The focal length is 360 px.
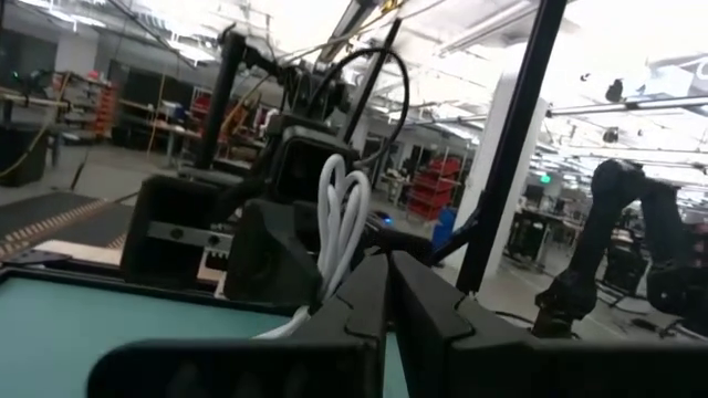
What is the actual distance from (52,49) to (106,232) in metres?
3.15

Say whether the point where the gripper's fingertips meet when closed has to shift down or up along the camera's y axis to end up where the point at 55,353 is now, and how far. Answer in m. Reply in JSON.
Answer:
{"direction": "down", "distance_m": 0.154}

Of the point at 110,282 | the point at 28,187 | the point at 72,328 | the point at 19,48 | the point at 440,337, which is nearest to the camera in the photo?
the point at 440,337

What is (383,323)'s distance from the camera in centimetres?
6.4

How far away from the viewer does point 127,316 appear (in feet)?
1.66

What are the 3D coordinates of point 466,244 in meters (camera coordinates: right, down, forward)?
(0.206, 0.080, 0.676)

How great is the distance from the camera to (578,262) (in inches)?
28.02

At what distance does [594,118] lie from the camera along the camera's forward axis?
480.8 cm

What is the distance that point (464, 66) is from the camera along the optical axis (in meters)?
4.44

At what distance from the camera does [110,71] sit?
458.7 centimetres

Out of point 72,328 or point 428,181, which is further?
point 428,181

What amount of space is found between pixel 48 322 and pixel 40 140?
3960 millimetres

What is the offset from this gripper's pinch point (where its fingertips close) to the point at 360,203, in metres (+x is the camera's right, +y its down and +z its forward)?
(-0.009, -0.018, 0.045)

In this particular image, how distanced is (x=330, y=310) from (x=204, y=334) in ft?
1.70

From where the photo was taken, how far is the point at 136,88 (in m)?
4.67

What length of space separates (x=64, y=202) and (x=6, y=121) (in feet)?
3.19

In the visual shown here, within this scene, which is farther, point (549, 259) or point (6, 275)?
point (549, 259)

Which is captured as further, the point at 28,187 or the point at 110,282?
the point at 28,187

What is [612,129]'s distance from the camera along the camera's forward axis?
469.4 cm

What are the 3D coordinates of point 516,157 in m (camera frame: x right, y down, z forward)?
(0.267, -0.076, 0.600)

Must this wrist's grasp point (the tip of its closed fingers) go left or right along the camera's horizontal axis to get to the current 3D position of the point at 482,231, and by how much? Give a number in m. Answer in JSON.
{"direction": "right", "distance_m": 0.213}

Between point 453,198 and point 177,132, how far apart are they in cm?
385.7

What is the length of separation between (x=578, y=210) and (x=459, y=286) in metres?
5.13

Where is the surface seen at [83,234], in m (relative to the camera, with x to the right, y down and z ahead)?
(-1.963, 0.232, 2.540)

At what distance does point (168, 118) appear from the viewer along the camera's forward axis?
4.78 metres

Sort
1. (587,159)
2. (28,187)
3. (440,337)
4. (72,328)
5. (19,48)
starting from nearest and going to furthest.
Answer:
(440,337) → (72,328) → (28,187) → (19,48) → (587,159)

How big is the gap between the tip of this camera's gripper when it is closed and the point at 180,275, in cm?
16.3
